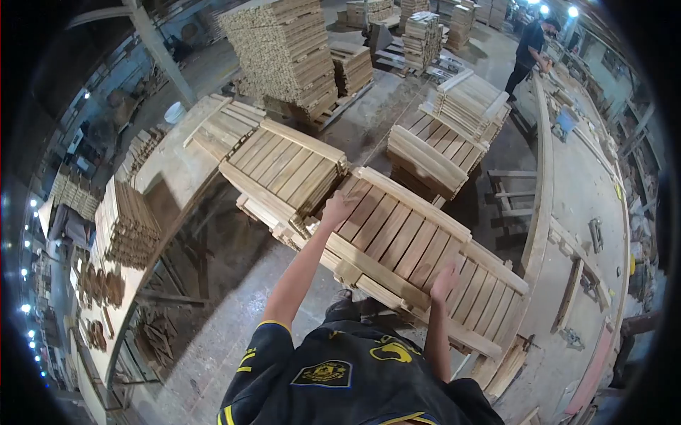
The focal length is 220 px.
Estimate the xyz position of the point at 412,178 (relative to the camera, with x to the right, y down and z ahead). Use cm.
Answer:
(39.1, -21.9, 111.4)

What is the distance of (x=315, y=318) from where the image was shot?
4.528 ft

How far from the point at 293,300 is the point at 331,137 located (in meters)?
1.74

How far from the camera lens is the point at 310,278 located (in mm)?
455

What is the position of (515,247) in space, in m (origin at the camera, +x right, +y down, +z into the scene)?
(1.458, 0.236, 1.370)

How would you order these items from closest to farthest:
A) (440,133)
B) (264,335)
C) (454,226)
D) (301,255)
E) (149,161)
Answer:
1. (264,335)
2. (301,255)
3. (454,226)
4. (440,133)
5. (149,161)

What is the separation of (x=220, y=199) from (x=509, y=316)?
2.11 m

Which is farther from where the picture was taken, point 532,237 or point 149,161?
point 149,161

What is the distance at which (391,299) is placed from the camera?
743mm

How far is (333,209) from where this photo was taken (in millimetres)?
562

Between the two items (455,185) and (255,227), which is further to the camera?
(255,227)

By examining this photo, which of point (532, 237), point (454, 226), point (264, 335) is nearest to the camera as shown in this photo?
point (264, 335)

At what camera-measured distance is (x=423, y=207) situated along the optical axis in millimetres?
658

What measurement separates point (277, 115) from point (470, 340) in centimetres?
236.1

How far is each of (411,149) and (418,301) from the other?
70.9cm

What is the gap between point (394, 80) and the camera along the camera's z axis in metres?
2.09

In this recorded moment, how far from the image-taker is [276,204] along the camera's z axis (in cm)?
66.5

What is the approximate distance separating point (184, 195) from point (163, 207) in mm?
208

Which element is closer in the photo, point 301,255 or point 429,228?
point 301,255

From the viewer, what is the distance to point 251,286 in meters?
1.47

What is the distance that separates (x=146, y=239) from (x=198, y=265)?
868 millimetres

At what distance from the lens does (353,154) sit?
1807 mm

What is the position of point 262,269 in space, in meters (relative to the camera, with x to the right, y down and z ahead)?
(-0.569, 0.369, 1.503)
